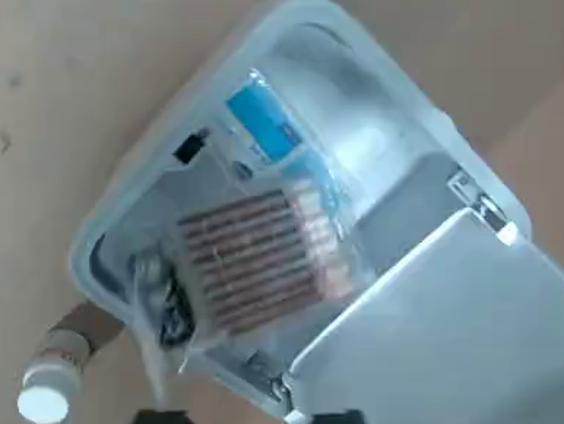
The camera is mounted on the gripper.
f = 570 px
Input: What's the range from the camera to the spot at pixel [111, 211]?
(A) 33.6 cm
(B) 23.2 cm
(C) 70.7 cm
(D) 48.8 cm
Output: B
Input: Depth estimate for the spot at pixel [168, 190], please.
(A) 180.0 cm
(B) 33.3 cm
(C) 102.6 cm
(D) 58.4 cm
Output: B
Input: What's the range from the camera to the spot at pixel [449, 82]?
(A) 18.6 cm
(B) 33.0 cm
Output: B
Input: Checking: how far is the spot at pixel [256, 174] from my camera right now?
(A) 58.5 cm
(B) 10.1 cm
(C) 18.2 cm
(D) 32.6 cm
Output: D
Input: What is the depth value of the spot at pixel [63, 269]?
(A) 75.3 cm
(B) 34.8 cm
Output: B
